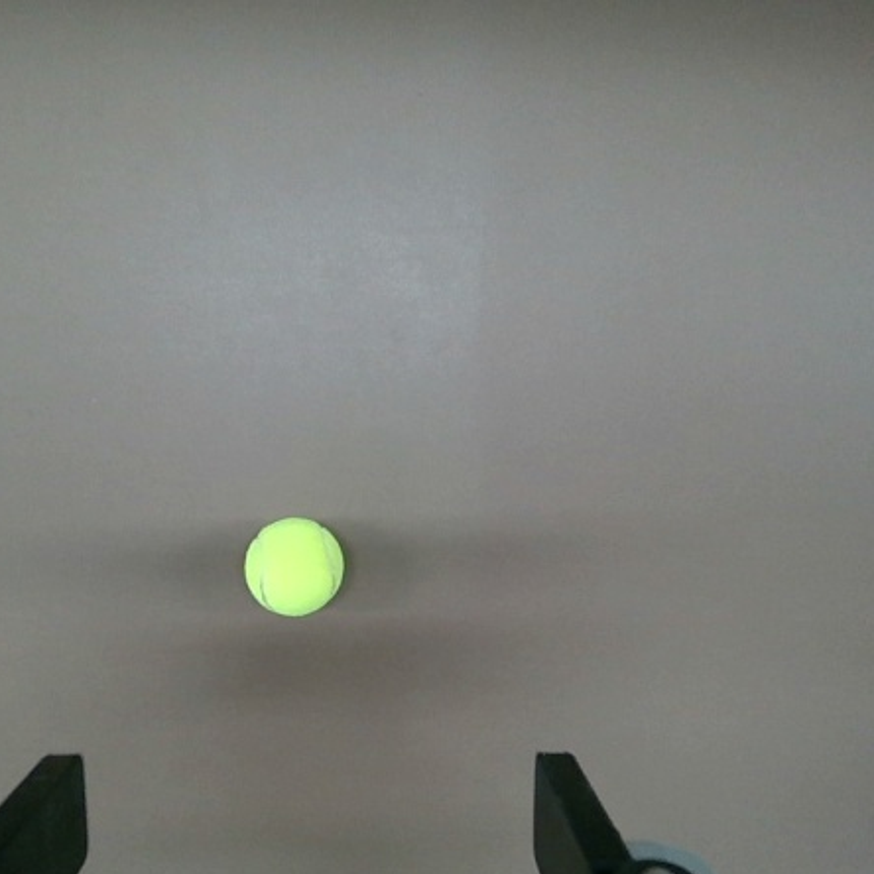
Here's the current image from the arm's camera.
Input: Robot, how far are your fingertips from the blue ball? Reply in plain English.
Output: I can't answer that: there isn't a blue ball in the photo.
Input: if the hand moves 50 centimeters straight ahead, does it still fall short of the tennis ball at 296,567
Reply YES or NO.
Output: NO
